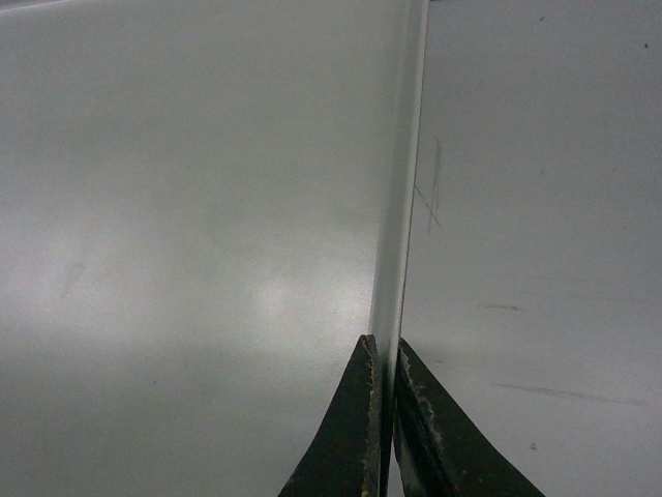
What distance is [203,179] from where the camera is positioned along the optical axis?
0.138 m

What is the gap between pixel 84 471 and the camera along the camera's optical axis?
0.120 metres

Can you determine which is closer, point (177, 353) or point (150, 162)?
point (177, 353)

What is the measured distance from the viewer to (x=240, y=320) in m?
0.116

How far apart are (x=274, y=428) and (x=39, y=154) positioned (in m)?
0.139

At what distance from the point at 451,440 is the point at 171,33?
0.578ft

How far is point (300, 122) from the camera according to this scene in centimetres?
13.9

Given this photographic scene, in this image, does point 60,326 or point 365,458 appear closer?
point 365,458

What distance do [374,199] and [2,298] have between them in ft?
0.435

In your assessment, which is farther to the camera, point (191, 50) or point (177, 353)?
point (191, 50)

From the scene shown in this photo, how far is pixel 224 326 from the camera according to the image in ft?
0.380

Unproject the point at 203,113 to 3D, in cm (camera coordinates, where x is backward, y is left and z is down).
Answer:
(-14.9, 4.9, -5.2)

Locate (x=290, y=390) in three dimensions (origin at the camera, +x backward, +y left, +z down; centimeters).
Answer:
(-11.0, 1.3, 3.6)

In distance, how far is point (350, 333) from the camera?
119mm

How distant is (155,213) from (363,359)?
0.090m

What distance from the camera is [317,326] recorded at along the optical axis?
4.64 inches

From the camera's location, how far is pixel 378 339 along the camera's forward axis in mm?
90

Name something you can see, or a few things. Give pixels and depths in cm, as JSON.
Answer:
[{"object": "tray", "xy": [207, 207], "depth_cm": 13.4}]
